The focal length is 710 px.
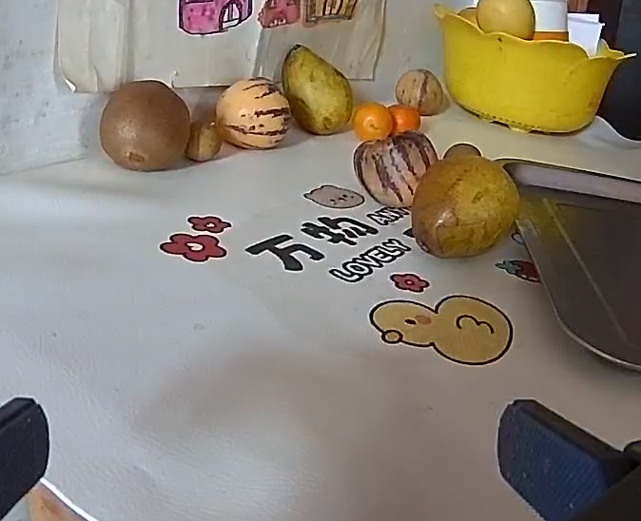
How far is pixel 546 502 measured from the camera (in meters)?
0.114

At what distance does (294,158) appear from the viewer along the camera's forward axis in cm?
49.1

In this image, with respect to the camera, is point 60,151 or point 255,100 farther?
point 255,100

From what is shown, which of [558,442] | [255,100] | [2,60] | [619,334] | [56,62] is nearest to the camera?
[558,442]

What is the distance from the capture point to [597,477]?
0.324ft

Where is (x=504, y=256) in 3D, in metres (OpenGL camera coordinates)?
(0.104, 0.002, -0.389)

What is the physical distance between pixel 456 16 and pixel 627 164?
233 millimetres

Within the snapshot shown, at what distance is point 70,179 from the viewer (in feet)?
1.267

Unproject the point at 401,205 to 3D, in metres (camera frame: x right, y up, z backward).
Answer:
(0.049, 0.032, -0.420)

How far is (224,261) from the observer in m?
0.330

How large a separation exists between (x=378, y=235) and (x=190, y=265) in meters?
0.116

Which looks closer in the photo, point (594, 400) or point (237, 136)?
point (594, 400)

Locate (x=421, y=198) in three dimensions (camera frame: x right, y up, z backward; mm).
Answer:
(52, 32, -362)

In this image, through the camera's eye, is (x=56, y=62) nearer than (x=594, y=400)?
No

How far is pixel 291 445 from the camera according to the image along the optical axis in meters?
0.219

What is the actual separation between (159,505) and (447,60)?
1.979 feet

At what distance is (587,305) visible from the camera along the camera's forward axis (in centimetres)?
34.1

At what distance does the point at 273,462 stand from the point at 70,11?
0.294 metres

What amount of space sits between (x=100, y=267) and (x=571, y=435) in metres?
0.236

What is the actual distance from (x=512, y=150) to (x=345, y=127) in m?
0.153

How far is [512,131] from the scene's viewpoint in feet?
2.238

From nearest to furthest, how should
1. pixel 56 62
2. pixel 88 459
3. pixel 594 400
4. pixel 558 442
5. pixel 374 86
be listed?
pixel 558 442
pixel 88 459
pixel 594 400
pixel 56 62
pixel 374 86

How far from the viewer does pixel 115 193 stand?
38.0cm
